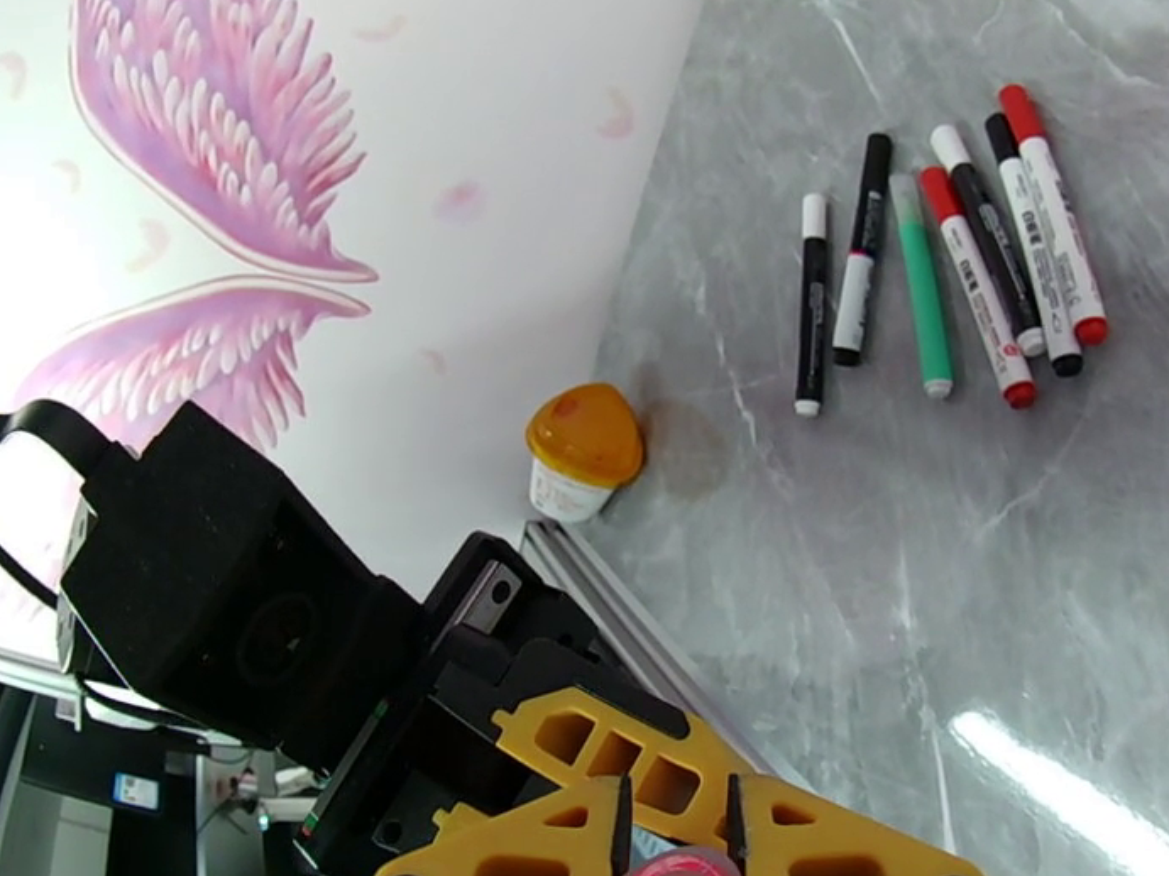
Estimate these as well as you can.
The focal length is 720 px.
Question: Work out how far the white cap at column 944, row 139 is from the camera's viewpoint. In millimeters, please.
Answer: around 342 millimeters

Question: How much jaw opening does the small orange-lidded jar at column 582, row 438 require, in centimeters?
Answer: around 11.8 centimeters

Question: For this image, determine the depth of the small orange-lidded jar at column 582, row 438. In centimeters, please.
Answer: around 57.5 centimeters

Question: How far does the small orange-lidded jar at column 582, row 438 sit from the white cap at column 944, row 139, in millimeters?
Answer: around 358 millimeters

